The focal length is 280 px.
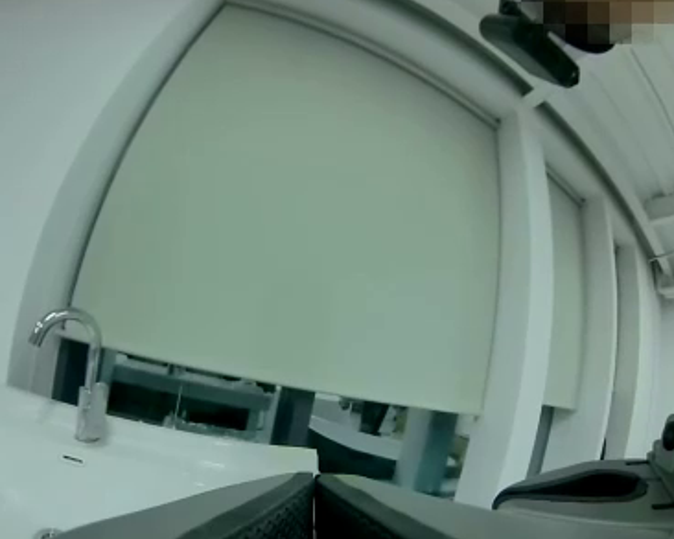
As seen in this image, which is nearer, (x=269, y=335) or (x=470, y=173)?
(x=269, y=335)

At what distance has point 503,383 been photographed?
0.958 meters

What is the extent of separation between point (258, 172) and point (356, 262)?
423mm

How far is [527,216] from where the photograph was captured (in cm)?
114.8

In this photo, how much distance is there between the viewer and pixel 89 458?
300 millimetres

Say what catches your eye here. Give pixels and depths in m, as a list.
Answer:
- faucet [91, 411]: 0.329 m

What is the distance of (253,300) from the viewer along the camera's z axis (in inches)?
30.05

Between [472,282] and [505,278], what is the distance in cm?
18.8

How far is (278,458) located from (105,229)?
77.9cm

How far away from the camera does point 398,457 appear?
4.125ft

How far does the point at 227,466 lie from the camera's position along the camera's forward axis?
16.83 inches

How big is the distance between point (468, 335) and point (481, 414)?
1.113 ft

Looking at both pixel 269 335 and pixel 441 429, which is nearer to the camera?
pixel 269 335

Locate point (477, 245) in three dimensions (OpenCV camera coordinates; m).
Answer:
(0.601, -0.118, 1.158)

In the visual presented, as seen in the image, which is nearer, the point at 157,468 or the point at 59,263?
the point at 157,468

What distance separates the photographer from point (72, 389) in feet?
1.919

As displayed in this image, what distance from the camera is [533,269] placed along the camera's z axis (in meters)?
1.058

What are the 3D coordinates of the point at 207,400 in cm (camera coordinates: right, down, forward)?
(-59.1, 57.7, 107.3)
